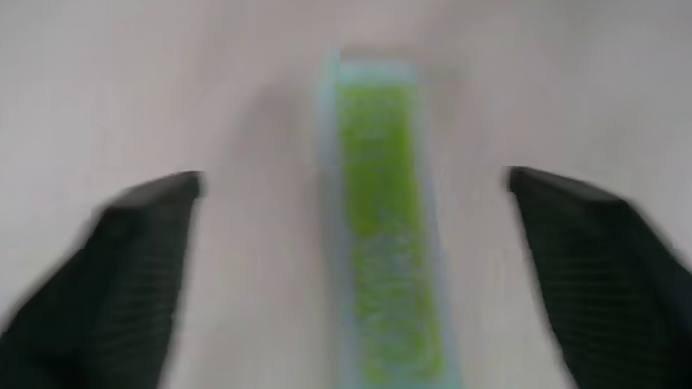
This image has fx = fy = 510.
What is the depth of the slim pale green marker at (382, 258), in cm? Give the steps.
Physical size ≈ 2.6 cm
Opposite edges: (331, 262), (439, 255)
Size in pixels = √((439 - 331)² + (262 - 255)²) = 108 px
Depth = focal length × physical size / size in pixels = 510 × 2.6 / 108 = 12.3 cm
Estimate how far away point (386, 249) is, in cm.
12.3
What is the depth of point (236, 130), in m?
0.137
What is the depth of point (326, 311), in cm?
11.7
